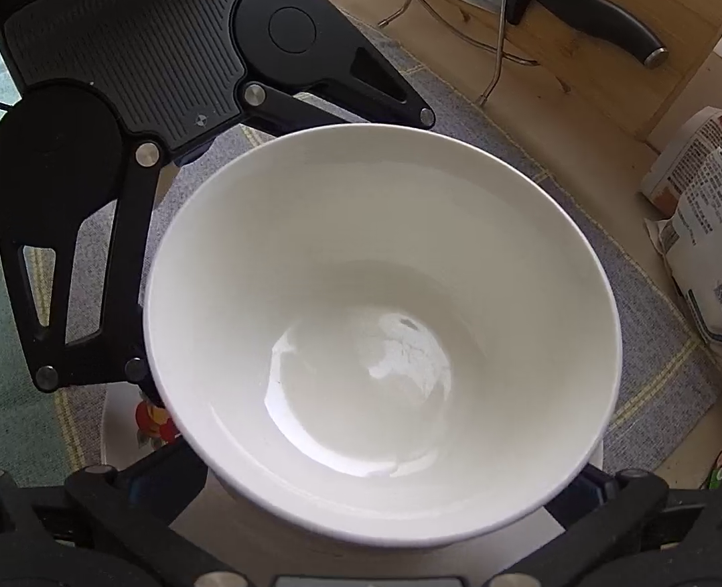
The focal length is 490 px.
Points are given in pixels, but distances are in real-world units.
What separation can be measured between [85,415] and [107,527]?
15.8cm

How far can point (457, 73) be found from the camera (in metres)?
0.374

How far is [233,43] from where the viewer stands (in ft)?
0.576

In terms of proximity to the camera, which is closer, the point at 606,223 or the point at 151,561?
the point at 151,561

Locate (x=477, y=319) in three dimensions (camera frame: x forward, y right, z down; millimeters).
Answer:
(130, 31, 7)

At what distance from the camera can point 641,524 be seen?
69 mm

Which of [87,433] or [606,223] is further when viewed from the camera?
[606,223]

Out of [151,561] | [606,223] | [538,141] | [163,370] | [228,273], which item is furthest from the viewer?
[538,141]

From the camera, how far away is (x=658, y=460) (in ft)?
0.657

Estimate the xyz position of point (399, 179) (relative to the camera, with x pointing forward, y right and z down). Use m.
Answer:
(0.130, 0.010, -0.030)

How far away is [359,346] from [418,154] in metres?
0.053

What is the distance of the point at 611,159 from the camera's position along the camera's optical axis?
0.331 metres

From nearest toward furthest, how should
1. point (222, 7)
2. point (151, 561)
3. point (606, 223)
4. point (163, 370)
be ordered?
point (151, 561) < point (163, 370) < point (222, 7) < point (606, 223)

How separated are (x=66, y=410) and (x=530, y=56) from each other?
357 mm

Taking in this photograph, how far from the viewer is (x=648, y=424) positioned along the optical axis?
21.1cm

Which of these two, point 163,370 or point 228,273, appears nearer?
point 163,370

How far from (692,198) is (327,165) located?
0.771ft

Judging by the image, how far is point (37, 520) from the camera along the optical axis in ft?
0.205

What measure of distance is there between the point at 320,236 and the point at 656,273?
0.237m

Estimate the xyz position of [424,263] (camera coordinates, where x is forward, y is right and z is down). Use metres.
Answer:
(0.135, 0.017, -0.008)

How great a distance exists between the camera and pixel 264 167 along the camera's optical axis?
119 millimetres

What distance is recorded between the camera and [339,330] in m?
0.132

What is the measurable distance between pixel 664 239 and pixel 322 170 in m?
0.251
